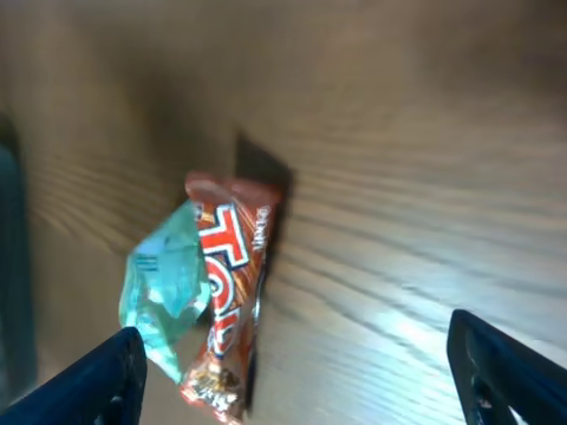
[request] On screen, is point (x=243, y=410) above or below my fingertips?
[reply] Below.
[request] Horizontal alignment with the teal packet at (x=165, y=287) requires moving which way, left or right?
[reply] Left.
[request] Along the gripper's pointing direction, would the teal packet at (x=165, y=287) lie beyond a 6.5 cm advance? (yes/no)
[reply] Yes.
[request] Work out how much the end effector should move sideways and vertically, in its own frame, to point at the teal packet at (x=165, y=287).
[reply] Left: 7.0 cm, then down: 6.2 cm.
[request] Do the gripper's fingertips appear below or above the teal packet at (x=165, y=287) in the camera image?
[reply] Below.
